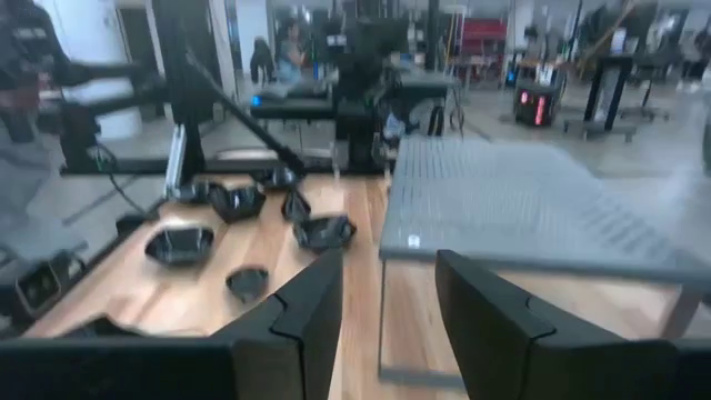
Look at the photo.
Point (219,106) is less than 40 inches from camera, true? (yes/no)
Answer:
Yes
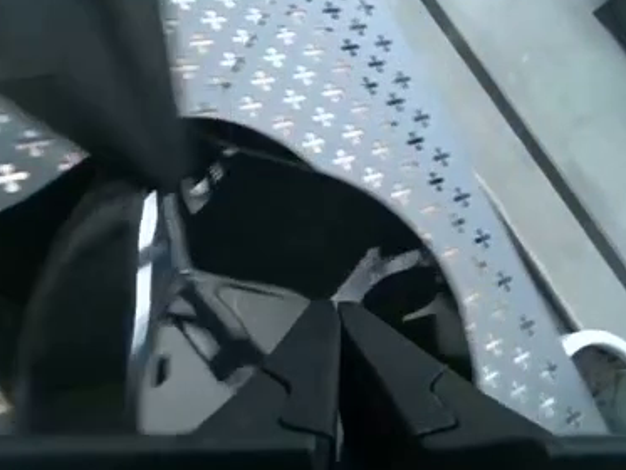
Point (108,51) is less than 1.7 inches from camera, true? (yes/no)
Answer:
No
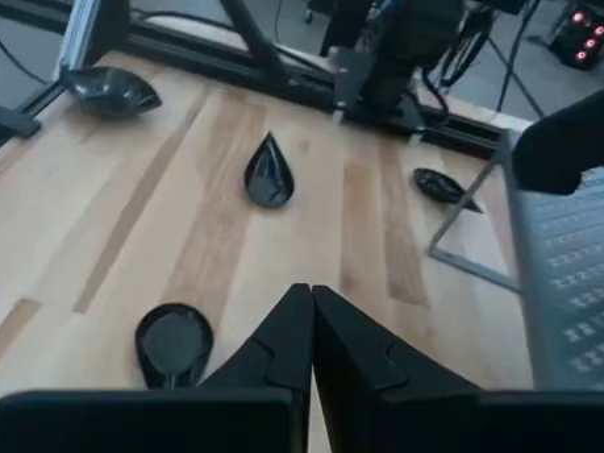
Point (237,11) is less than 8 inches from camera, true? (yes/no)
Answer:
No
